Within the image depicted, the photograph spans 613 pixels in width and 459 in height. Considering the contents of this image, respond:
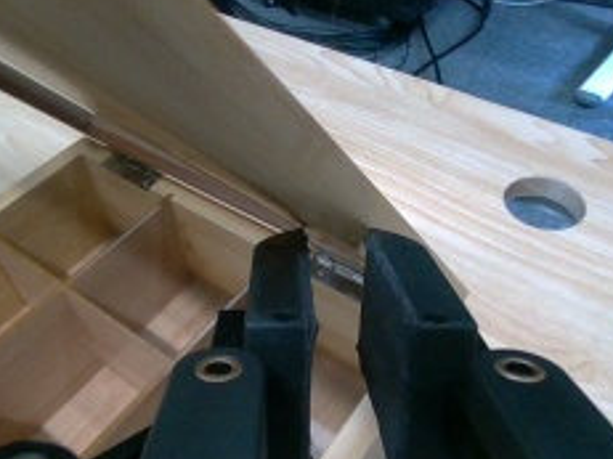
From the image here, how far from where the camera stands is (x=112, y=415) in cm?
27.9

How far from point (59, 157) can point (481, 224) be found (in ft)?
0.835

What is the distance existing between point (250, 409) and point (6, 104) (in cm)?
51.4

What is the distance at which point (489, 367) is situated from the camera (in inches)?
2.83

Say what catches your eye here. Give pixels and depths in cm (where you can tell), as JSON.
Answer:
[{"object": "lid", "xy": [115, 83], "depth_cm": 6.9}, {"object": "hinge", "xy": [327, 263]}]

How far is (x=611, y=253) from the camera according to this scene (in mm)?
348

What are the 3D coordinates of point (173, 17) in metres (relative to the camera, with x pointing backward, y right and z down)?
(-0.068, -0.016, -0.025)

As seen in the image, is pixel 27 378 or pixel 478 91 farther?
pixel 478 91

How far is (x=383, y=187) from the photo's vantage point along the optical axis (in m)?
0.397

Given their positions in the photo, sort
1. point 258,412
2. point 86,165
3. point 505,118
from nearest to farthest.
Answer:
point 258,412 < point 86,165 < point 505,118

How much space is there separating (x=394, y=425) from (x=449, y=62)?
1.710 meters

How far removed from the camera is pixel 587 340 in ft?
1.005

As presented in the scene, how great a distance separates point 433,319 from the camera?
7.6 centimetres

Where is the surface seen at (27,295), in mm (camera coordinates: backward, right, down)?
(-307, -152, 36)

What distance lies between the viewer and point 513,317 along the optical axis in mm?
319

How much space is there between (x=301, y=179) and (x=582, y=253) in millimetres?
305

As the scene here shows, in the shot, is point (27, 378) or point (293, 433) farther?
point (27, 378)

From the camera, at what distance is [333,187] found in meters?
0.099
